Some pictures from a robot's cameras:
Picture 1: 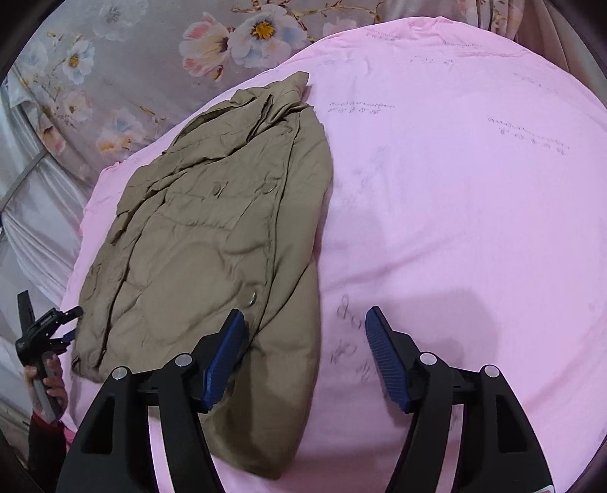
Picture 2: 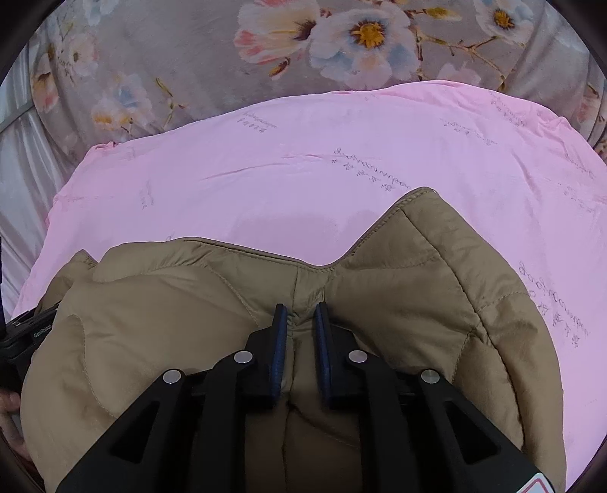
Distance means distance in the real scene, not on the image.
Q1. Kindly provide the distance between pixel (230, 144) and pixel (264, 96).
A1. Roughly 8.0 in in a straight line.

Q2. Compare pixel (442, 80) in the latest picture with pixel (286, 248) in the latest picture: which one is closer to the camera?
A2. Pixel (286, 248) in the latest picture sits closer.

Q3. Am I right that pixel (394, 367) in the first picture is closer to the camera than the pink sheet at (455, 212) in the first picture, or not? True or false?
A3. True.

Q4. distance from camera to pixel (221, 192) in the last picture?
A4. It's 10.8 in away.

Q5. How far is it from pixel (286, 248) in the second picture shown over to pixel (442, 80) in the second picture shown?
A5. Roughly 19.7 in in a straight line.

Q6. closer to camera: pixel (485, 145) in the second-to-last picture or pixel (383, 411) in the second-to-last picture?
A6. Pixel (383, 411) in the second-to-last picture is closer to the camera.

